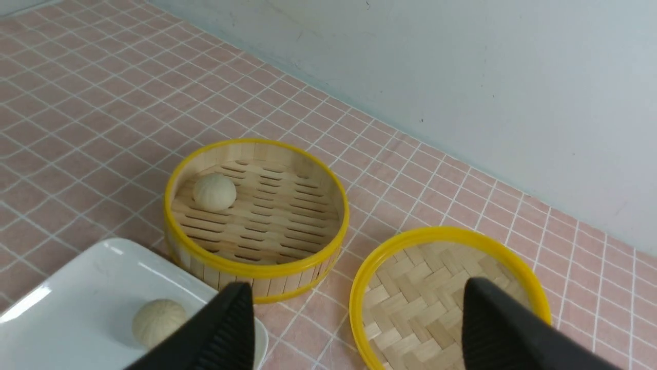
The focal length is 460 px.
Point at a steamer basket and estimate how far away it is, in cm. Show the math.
Location: (265, 243)
Edge pixels: (167, 186), (339, 248)
Apparent size = sqrt((339 - 167)^2 + (248 - 186)^2) = 183 px
Physical size ≈ 22.0 cm
Depth = focal length * physical size / apparent size = 460 * 22.0 / 183 = 55.3 cm
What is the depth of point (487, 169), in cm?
81.3
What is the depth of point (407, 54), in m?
0.766
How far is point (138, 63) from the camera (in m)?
0.830
